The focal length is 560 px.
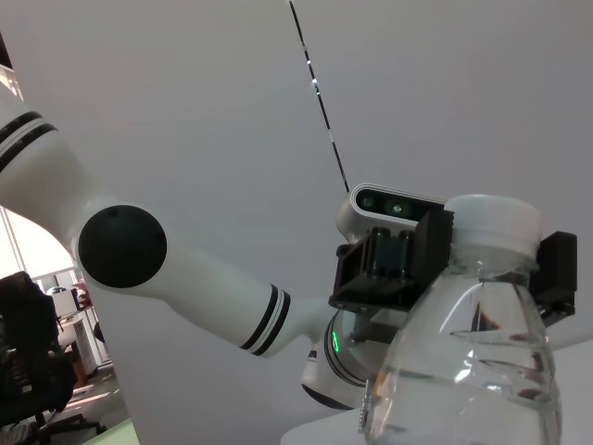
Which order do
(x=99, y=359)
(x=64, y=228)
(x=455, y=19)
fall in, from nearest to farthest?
(x=64, y=228) < (x=455, y=19) < (x=99, y=359)

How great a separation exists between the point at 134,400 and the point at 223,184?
0.34 meters

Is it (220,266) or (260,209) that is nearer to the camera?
(220,266)

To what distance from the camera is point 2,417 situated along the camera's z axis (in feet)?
10.20

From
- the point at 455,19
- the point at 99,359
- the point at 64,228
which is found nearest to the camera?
the point at 64,228

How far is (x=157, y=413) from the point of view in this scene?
81.6 cm

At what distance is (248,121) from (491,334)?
1.987 feet

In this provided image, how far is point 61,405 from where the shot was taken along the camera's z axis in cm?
321.9

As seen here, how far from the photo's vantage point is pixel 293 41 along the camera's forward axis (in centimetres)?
78.5

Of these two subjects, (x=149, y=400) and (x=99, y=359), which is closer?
(x=149, y=400)

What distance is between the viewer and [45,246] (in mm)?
4612

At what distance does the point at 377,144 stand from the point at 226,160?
8.51 inches

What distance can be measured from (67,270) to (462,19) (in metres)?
4.51

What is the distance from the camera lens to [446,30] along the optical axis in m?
0.79

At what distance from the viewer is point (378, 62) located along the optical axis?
2.588ft

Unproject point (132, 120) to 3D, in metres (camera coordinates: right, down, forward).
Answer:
(-0.240, -0.145, 0.791)

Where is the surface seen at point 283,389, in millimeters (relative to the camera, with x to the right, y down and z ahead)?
(-27, 240, 813)

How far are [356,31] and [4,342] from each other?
3.10 meters

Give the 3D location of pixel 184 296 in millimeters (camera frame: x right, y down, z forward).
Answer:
(-87, 53, 412)

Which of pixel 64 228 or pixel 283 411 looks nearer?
pixel 64 228

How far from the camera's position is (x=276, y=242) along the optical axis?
80.5 centimetres

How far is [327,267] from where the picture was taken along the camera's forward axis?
808 millimetres

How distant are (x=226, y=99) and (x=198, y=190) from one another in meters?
0.13
